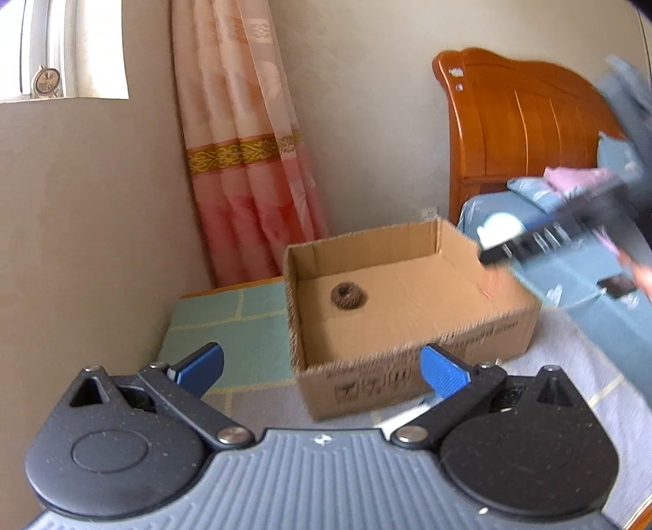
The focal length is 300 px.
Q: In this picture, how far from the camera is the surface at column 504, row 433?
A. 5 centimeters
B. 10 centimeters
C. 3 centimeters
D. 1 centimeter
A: A
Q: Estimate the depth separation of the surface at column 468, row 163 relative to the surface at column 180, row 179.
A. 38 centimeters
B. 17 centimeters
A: A
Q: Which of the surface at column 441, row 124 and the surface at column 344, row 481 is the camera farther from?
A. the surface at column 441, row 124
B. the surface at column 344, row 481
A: A
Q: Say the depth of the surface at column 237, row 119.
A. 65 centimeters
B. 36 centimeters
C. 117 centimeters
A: A
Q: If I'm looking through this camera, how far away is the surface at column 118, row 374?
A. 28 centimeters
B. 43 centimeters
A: A
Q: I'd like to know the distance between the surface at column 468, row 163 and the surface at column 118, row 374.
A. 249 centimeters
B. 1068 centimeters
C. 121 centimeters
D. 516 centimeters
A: C
